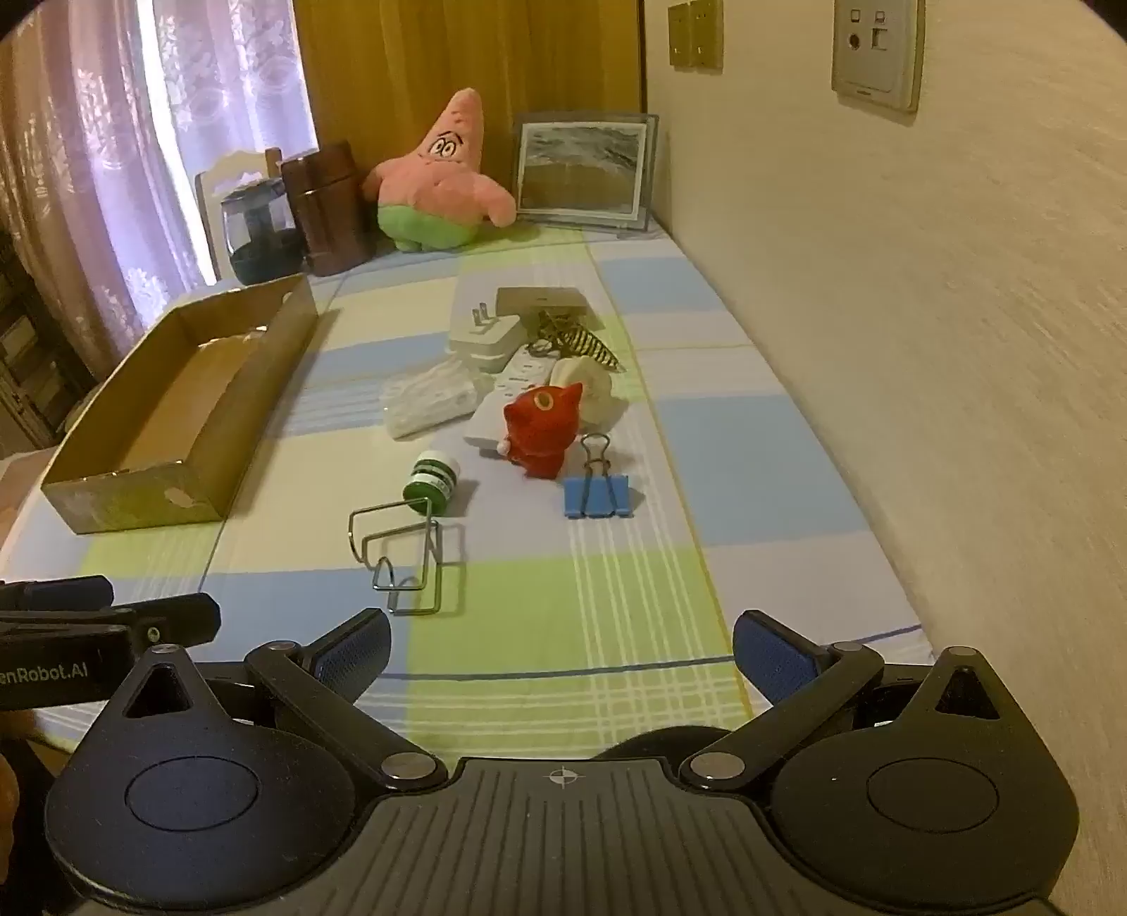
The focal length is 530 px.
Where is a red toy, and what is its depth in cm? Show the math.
Location: (542, 421)
Opposite edges: (506, 424), (577, 432)
Apparent size = √((577 − 506)² + (432 − 424)²) = 71 px
Physical size ≈ 4.3 cm
Depth = focal length × physical size ÷ apparent size = 530 × 4.3 ÷ 71 = 32.1 cm
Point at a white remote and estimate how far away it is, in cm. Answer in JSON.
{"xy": [530, 370], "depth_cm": 42.6}
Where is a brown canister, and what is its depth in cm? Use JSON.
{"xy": [322, 180], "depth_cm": 58.9}
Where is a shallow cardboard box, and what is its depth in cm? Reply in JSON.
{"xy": [162, 447], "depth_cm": 42.5}
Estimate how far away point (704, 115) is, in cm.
45.4
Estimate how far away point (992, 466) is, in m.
0.189
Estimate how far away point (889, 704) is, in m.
0.074
